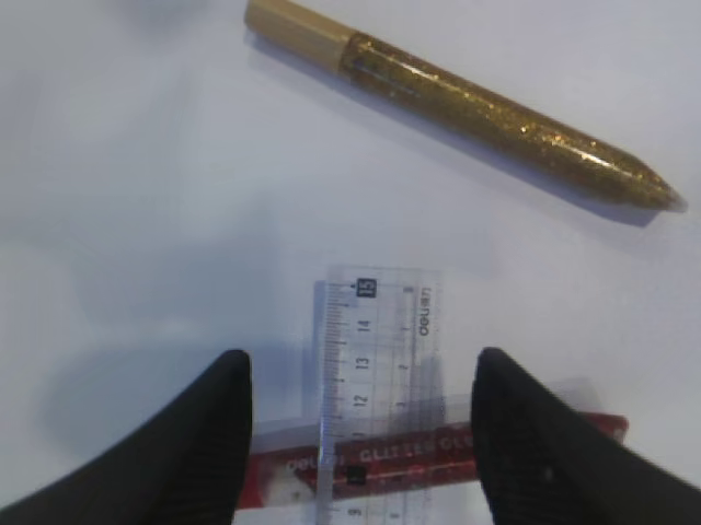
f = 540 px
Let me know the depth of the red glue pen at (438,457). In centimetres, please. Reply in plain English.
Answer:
From the lens, the red glue pen at (438,457) is about 14.6 cm away.
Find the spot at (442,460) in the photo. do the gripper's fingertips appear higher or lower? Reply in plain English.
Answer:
In the photo, the gripper's fingertips appear higher than the spot at (442,460).
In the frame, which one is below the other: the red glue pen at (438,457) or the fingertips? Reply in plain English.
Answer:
In the frame, the red glue pen at (438,457) is below the fingertips.
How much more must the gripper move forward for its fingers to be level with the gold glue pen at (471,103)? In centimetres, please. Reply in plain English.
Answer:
Along the gripper's pointing direction, the gold glue pen at (471,103) lies ahead of the fingertips by 5.2 cm.
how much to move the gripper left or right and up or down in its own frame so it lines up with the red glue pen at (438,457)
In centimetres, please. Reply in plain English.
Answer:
To line the gripper up with the red glue pen at (438,457) in its own frame, it should move 2.1 cm right and 3.4 cm down.
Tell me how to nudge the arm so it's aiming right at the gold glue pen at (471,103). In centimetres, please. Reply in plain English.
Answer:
To point right at the gold glue pen at (471,103), I need to shift 3.1 cm right and 5.6 cm up.
